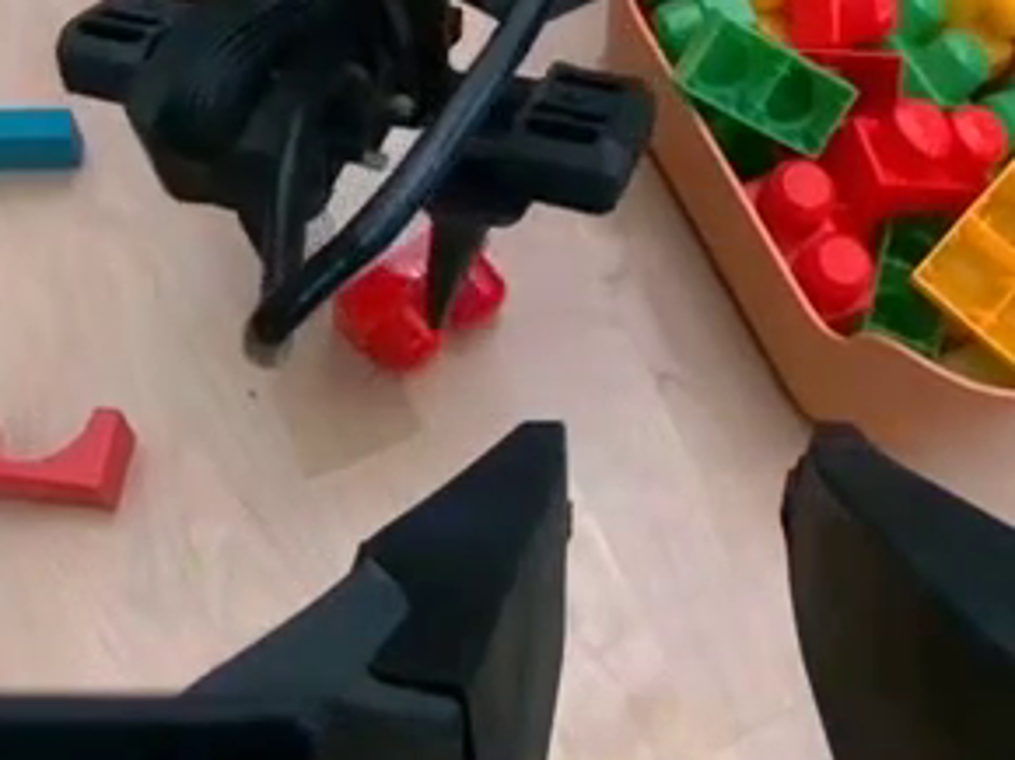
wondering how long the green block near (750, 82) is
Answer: roughly 64 mm
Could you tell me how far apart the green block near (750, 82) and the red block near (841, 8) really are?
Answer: roughly 68 mm
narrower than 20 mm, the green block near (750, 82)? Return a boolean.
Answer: false
